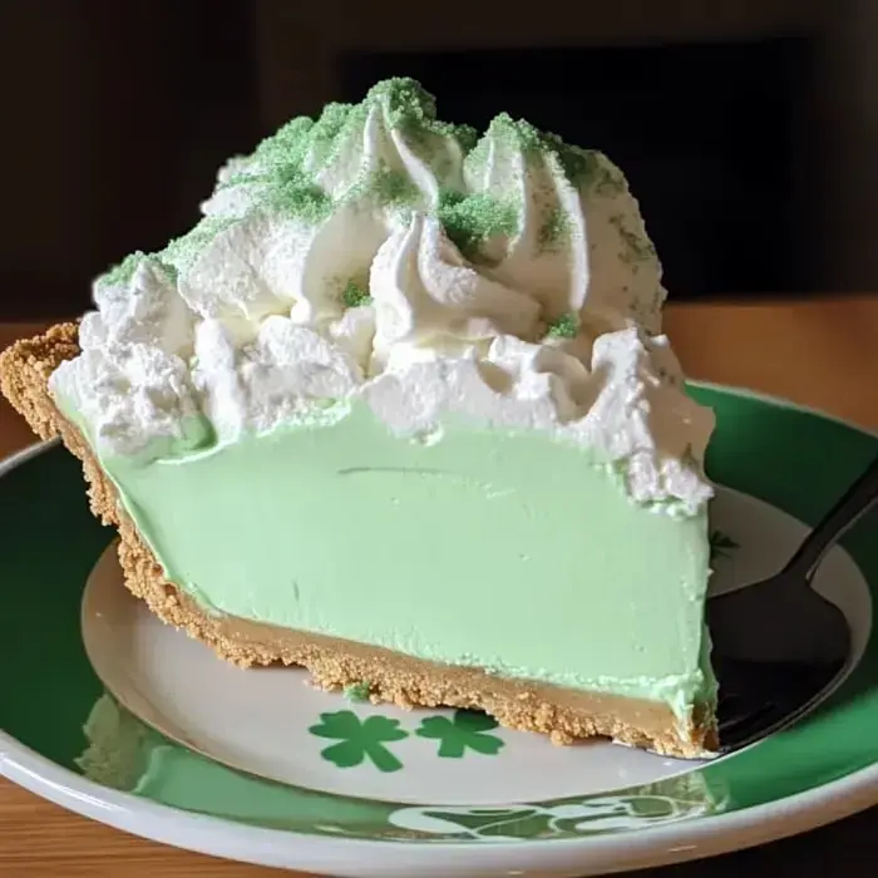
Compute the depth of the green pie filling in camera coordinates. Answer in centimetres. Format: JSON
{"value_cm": 34.6}
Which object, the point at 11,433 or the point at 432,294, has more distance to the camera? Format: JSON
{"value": "point at 11,433"}
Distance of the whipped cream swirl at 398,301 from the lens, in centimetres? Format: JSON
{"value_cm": 34.0}
